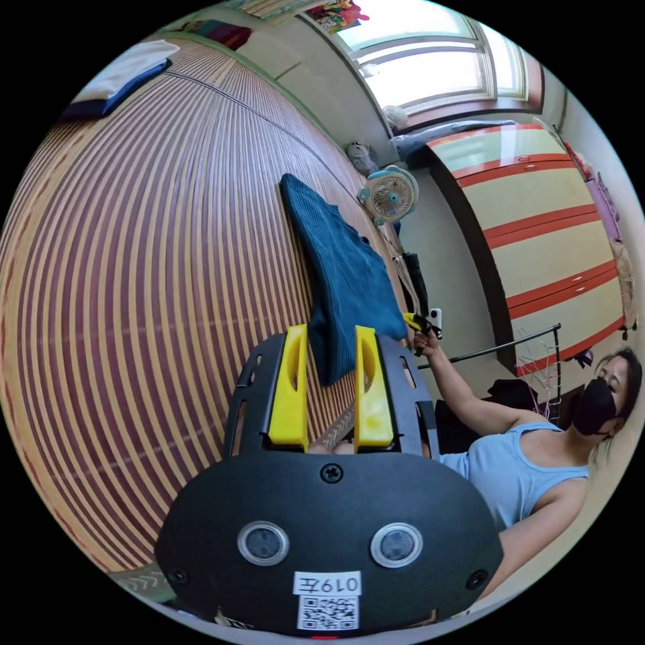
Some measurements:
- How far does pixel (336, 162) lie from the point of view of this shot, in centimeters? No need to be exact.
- 97 cm.
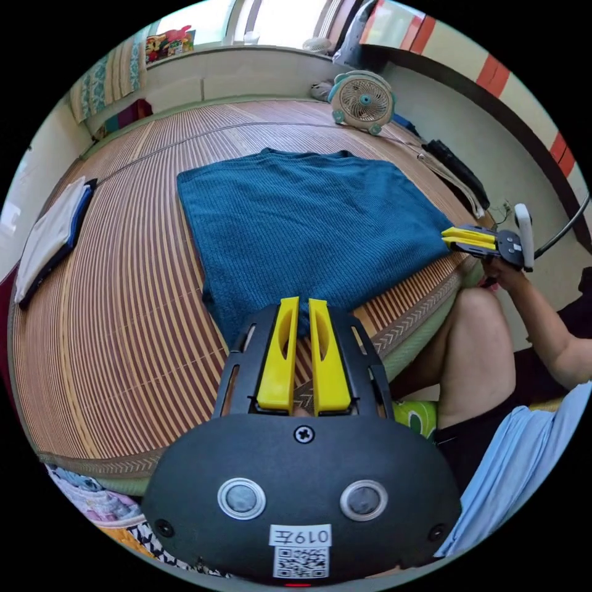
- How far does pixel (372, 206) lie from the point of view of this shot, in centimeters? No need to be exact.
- 39 cm.
